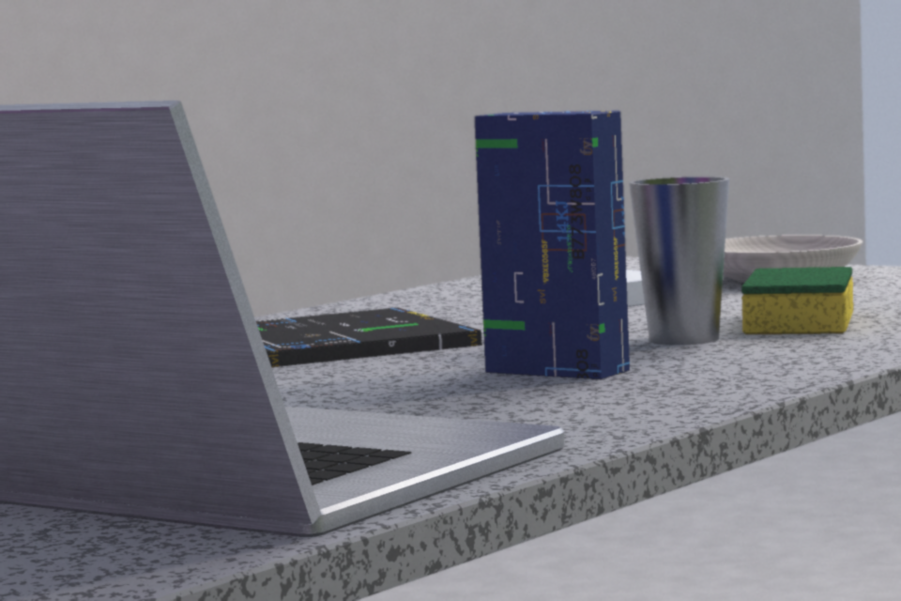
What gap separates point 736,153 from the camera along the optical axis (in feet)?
21.464

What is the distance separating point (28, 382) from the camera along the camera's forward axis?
106.5 centimetres

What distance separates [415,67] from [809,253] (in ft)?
12.658

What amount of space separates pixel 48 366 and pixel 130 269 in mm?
93

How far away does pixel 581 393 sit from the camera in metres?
1.379

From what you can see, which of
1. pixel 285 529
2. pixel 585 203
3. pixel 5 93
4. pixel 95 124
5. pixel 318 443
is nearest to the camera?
pixel 95 124

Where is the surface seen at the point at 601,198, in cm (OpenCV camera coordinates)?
(9.7, -6.5, 142.1)

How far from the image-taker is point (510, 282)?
1.459 m

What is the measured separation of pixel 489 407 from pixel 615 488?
18.3 cm

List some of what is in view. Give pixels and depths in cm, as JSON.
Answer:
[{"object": "box", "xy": [553, 243], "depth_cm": 143.6}, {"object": "bowl", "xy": [748, 262], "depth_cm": 185.4}]

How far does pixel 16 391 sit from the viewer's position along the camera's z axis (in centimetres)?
107.3

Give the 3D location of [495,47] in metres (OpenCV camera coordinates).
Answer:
(0.117, -0.665, 5.832)

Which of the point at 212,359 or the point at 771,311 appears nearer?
the point at 212,359

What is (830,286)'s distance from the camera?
1.580 meters

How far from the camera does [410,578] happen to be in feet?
3.435

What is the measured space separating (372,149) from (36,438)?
4.494 meters

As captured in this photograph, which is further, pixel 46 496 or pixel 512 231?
pixel 512 231

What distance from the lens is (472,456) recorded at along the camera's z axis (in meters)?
1.130
